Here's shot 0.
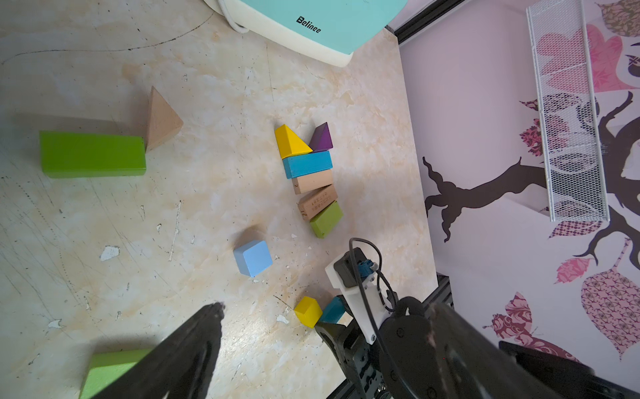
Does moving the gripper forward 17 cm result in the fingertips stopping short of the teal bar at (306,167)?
Yes.
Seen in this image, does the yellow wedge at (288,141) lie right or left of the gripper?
Left.
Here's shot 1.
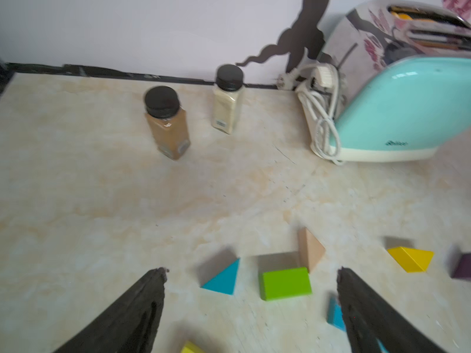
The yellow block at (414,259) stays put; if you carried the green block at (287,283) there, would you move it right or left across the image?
Right.
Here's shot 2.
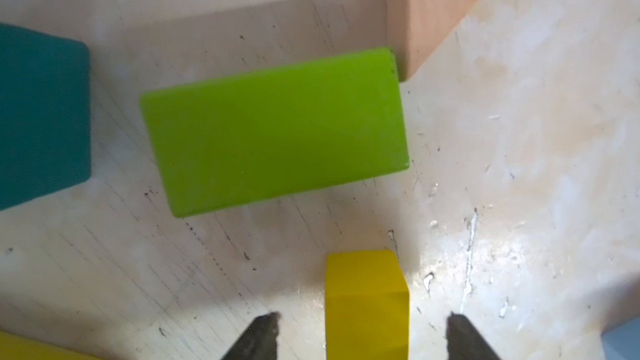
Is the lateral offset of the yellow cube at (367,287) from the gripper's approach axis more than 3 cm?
No.
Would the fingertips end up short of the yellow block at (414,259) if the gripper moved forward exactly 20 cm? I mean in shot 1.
No.
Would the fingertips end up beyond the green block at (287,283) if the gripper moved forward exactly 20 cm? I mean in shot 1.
Yes.
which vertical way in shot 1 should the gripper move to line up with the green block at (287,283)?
Down.
